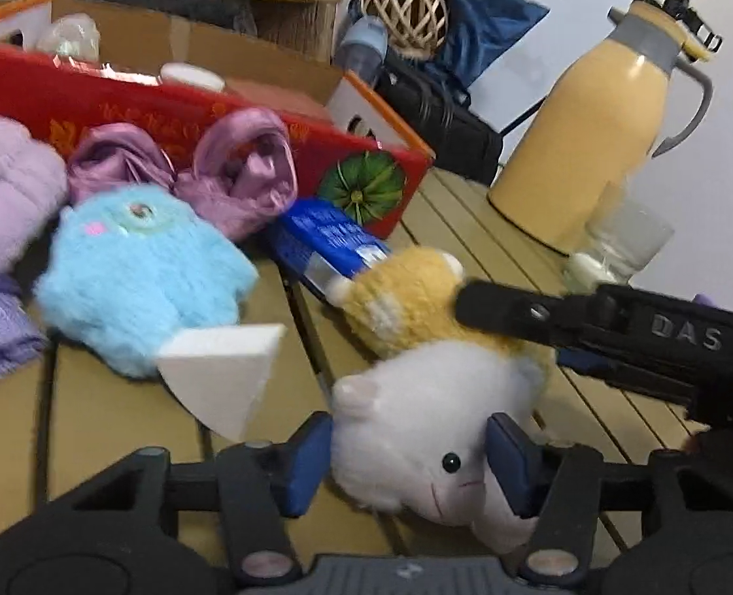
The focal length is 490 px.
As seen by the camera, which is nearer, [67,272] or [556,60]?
[67,272]

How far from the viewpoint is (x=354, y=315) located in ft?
0.722

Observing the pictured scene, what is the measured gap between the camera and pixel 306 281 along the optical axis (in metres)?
0.256

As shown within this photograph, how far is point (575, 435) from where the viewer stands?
0.249 metres

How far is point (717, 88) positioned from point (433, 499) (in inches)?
67.09

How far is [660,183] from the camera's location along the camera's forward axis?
144.1 centimetres

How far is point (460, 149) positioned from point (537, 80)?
59.7 centimetres

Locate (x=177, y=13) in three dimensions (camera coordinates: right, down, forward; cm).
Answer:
(-19.9, -28.8, 41.0)

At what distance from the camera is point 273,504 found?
0.079 metres

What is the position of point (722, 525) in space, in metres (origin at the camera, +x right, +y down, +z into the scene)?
(0.055, 0.036, 0.055)

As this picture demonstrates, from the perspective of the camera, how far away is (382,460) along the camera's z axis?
5.43 inches

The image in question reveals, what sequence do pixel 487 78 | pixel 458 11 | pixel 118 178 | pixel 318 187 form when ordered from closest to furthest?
pixel 118 178 → pixel 318 187 → pixel 458 11 → pixel 487 78

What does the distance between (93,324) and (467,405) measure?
12.7 centimetres

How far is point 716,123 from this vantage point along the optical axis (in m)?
1.216

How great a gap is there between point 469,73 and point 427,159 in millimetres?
694

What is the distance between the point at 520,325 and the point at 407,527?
83mm

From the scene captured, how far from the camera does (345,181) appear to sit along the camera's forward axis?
29.4 centimetres

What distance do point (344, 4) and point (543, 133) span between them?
64.9cm

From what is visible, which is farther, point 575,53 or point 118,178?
point 575,53

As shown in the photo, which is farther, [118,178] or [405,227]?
[405,227]

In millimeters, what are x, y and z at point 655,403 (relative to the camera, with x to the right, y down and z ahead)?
(225, 84, 327)

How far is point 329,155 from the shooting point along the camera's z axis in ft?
0.913

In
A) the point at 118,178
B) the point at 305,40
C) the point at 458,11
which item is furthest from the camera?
the point at 458,11
